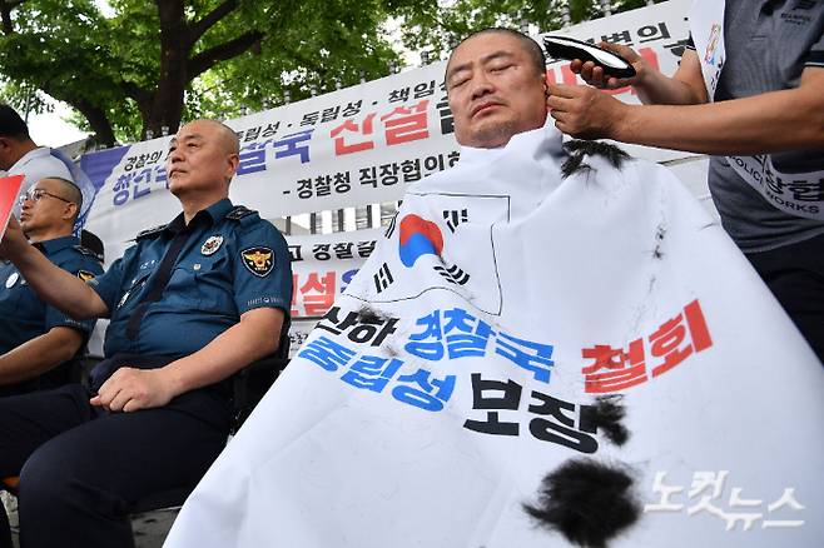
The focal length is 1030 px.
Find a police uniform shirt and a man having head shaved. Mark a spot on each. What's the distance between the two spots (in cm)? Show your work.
Police uniform shirt: at (194, 282), depth ≈ 235.0 cm
Man having head shaved: at (496, 88), depth ≈ 230.0 cm
Gap across the image ≈ 80.8 cm
Depth gap = 235.0 − 230.0 = 5.0 cm
Total distance = √(gap across the image² + depth gap²) = √(80.8² + 5.0²) = 81.0 cm
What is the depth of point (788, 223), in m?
1.915
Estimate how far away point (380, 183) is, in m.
3.394
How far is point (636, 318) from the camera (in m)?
1.776
